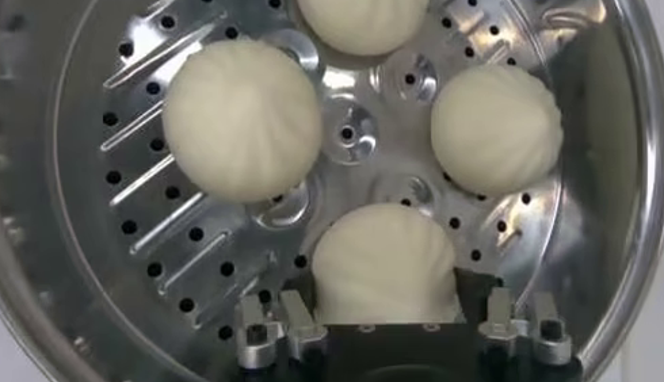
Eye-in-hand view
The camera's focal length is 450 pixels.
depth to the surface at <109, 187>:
218 mm.
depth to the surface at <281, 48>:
242 mm.
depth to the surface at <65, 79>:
211 mm.
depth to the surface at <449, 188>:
260 mm.
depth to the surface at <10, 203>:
161 mm.
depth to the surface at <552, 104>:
226 mm.
